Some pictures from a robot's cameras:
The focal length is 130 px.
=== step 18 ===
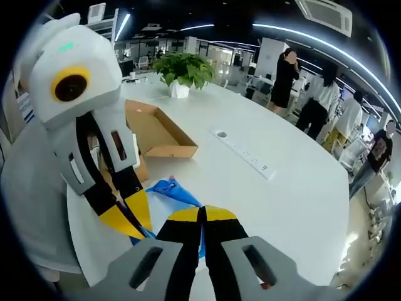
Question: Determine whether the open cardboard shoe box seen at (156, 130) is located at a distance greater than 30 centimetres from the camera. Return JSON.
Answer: {"answer": true}

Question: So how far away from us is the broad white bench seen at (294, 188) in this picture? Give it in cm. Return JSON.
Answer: {"answer_cm": 34.4}

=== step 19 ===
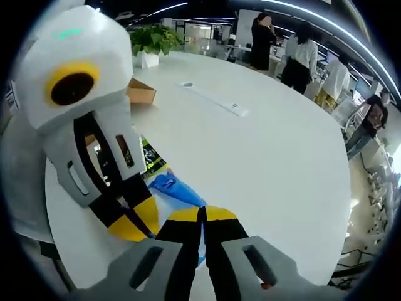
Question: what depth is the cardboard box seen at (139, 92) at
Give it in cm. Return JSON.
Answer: {"answer_cm": 28.5}

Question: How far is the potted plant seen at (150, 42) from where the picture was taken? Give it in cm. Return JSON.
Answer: {"answer_cm": 51.3}

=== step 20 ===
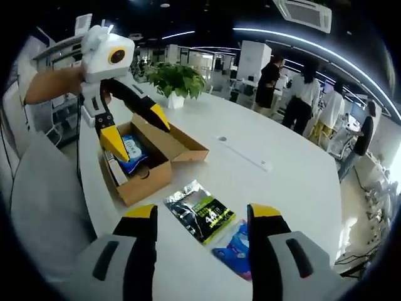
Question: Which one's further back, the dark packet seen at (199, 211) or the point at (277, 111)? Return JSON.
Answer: {"answer": "point at (277, 111)"}

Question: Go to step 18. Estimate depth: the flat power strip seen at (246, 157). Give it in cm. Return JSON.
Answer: {"answer_cm": 43.8}

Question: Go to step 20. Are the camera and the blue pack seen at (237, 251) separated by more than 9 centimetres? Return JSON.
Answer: {"answer": true}

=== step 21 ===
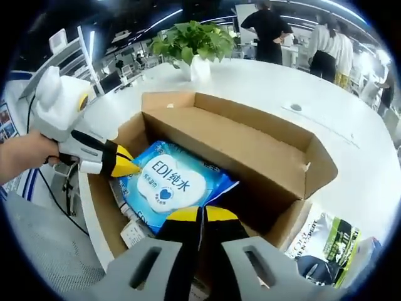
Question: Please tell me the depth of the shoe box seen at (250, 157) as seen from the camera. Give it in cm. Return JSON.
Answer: {"answer_cm": 13.1}

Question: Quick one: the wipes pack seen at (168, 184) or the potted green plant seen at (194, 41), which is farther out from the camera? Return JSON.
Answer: {"answer": "potted green plant"}

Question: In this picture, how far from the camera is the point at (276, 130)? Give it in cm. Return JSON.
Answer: {"answer_cm": 21.8}

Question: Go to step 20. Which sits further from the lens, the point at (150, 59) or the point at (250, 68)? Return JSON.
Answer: {"answer": "point at (150, 59)"}

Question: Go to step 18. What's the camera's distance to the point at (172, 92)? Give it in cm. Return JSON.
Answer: {"answer_cm": 75.5}

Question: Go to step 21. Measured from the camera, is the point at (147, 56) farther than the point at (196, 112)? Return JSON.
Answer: {"answer": true}

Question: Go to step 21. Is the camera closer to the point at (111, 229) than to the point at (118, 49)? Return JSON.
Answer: {"answer": true}

